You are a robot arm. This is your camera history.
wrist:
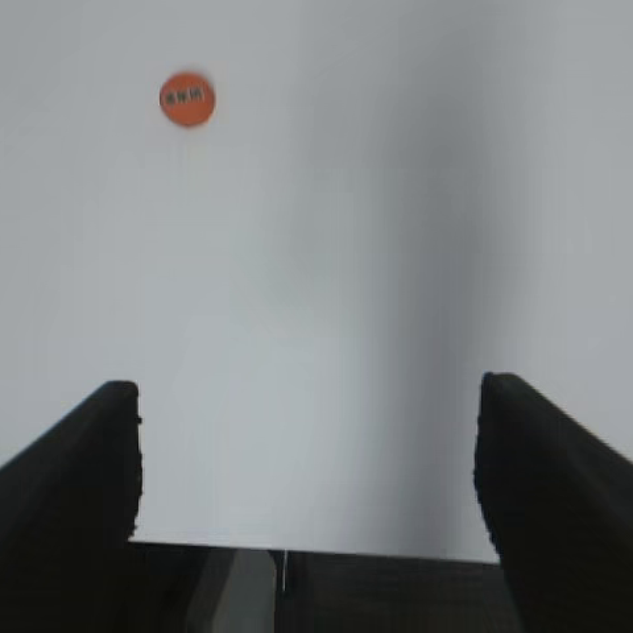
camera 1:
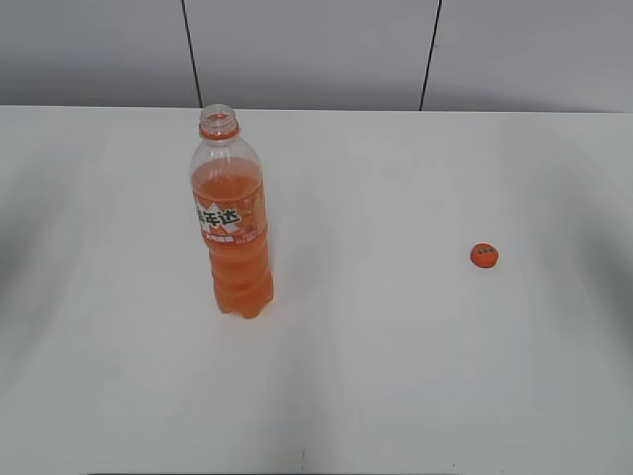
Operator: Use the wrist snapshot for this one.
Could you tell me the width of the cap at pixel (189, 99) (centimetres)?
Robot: 3.2 cm.
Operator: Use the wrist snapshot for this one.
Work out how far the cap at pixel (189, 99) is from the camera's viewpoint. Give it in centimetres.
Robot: 38.5 cm.
